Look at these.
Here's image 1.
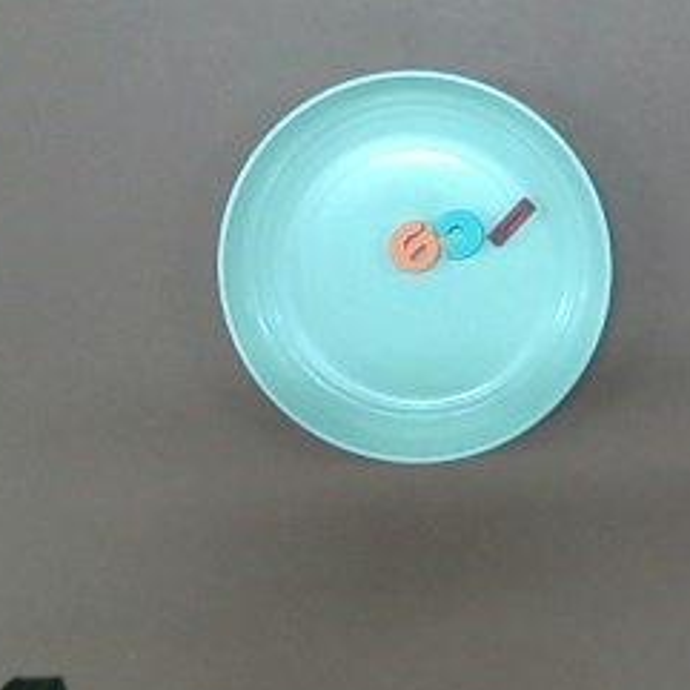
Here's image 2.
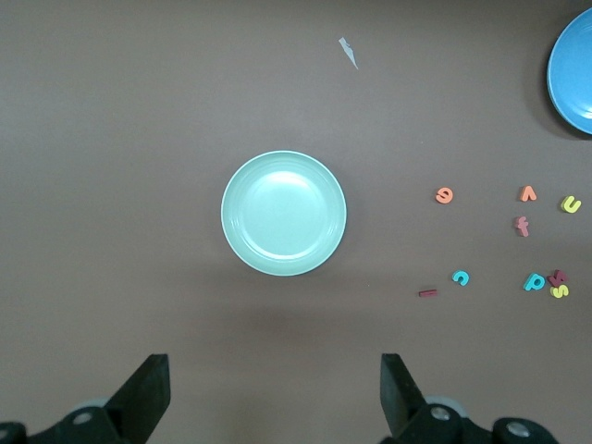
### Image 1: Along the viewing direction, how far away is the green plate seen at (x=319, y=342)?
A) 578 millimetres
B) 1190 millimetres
A

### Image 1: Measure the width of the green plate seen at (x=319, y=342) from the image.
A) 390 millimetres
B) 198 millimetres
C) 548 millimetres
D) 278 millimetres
B

